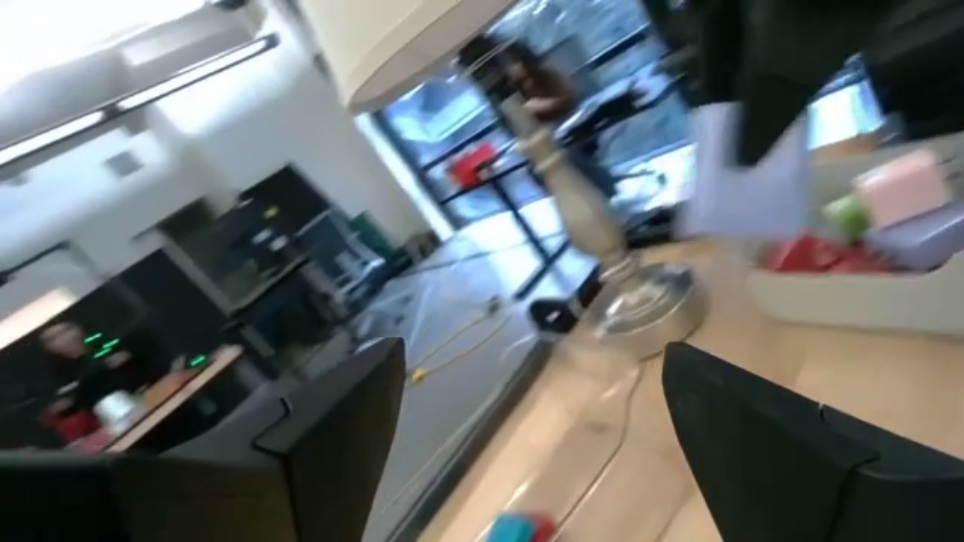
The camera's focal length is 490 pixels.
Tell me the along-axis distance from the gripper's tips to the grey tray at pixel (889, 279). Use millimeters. Roughly 209 mm
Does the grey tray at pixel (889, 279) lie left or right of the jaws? Right
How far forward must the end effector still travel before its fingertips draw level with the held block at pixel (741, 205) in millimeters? Roughly 92 mm
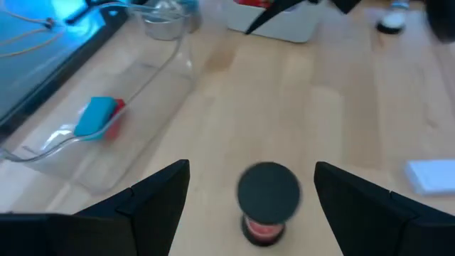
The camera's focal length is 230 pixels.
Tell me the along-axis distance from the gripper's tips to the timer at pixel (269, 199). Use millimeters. Roughly 37 mm
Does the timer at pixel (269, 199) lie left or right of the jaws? Right
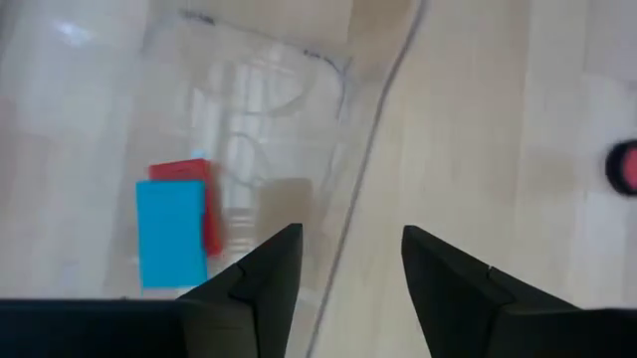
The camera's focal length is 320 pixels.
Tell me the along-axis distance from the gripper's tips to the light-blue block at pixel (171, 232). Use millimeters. Roughly 62 mm
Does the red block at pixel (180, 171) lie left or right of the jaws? Left
